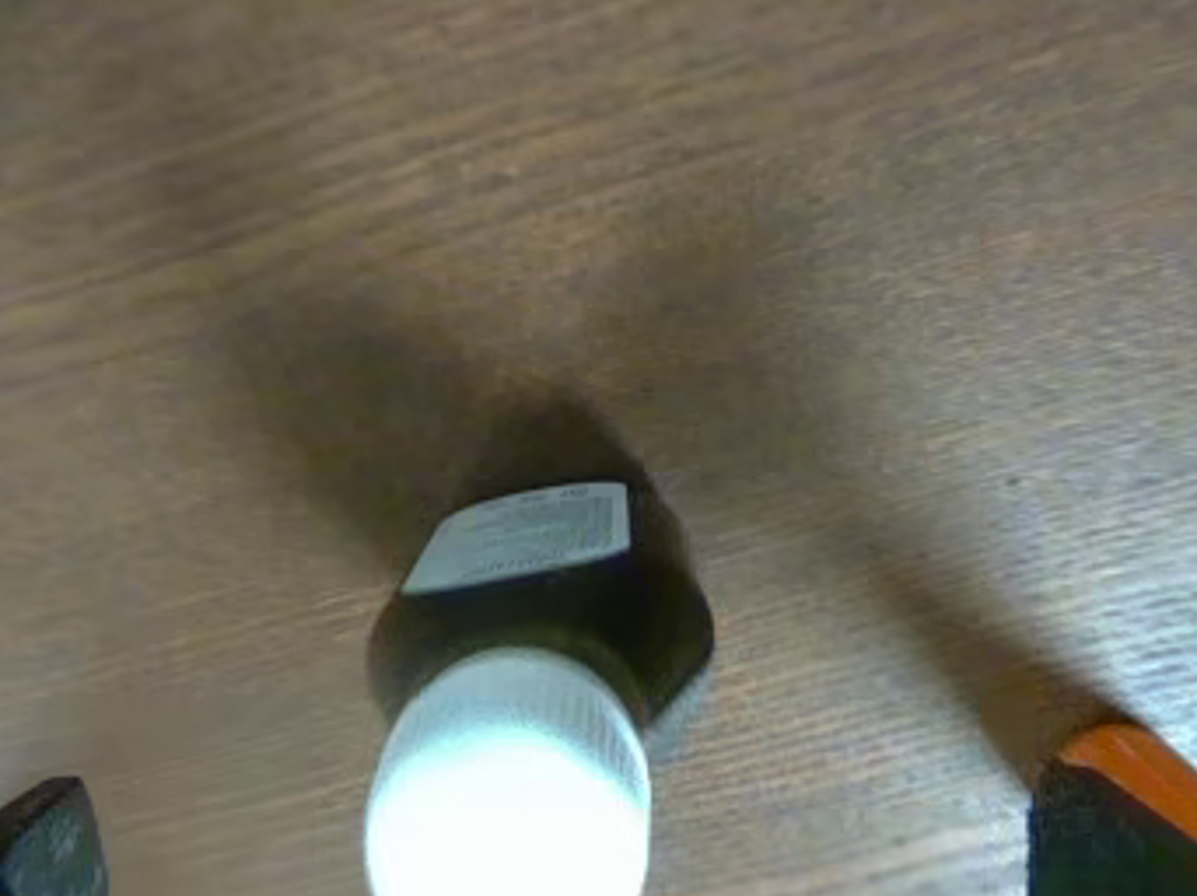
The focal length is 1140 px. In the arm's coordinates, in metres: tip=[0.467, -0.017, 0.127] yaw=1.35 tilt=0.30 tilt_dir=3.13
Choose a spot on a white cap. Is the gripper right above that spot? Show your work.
White cap: at (512, 775)
Going straight down, the gripper lands at: (535, 737)
Offset right in the image ≈ -0.002 m
Offset up in the image ≈ -0.004 m
Image right, in the arm's axes = (cos(yaw), sin(yaw)) = (cos(1.35), sin(1.35)) = (0.219, 0.976)
Image up, in the arm's axes = (-sin(yaw), cos(yaw)) = (-0.976, 0.219)
Move = offset right × image right + offset up × image up = -0.002 × (0.219, 0.976) + (-0.004) × (-0.976, 0.219) = (0.003, -0.003) m
Target = tip + move = (0.467, -0.017) + (0.003, -0.003) = (0.470, -0.020) m
Length of the move = √(0.003² + (-0.003)²) = 0.004 m
Lined up (within 0.02 m)? 0.004 < 0.02, so yes
